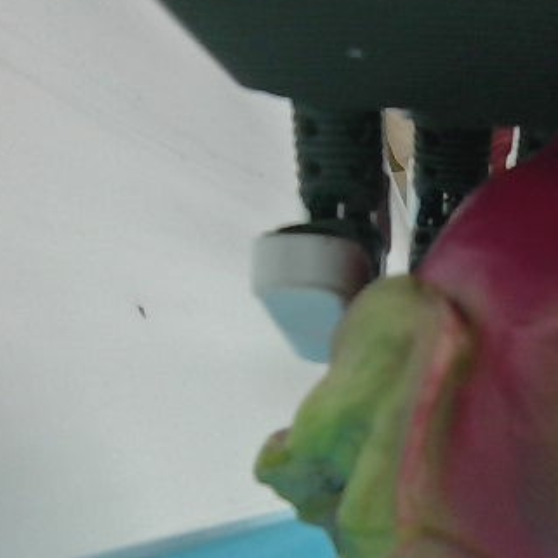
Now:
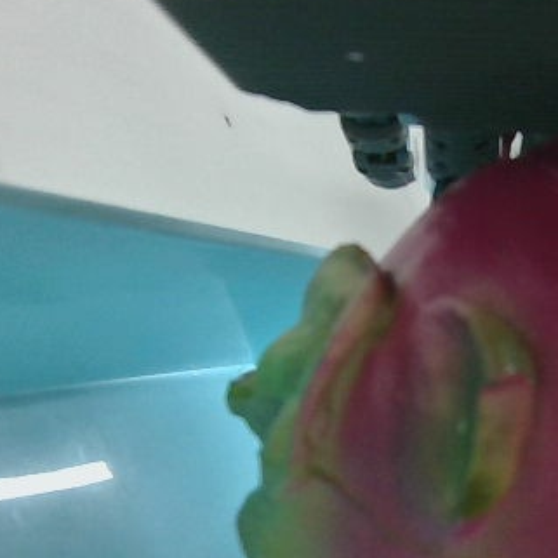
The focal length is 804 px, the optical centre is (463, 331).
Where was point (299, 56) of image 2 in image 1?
on the gripper
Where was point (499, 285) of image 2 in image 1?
moved
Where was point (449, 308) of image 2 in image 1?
moved
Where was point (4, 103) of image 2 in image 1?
out of view
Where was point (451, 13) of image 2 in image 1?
on the gripper
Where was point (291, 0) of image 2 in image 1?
on the gripper
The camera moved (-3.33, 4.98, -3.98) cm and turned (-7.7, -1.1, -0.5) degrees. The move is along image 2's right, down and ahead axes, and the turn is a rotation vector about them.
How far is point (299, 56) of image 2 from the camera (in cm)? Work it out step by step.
Match in image 1: it moves with the camera, so can't triangulate
Depth ~ 9.5 cm
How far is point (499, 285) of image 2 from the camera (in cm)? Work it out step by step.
Match in image 1: it moved, so can't triangulate
Depth ~ 9.1 cm
